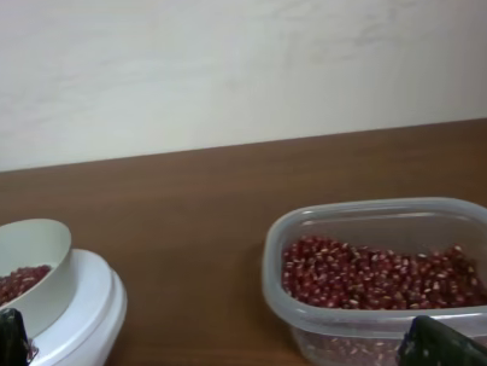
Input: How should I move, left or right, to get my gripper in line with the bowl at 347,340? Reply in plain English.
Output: The bowl at 347,340 lies to the gripper's right.
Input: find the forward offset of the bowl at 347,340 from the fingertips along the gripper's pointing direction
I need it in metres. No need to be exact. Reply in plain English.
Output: Counting only the direction the gripper points, the bowl at 347,340 is ahead of the jaw tips by 0.10 m.
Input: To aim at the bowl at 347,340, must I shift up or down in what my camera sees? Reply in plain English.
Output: Going by the hand-eye camera, the hand must shift toward the bowl at 347,340 down.
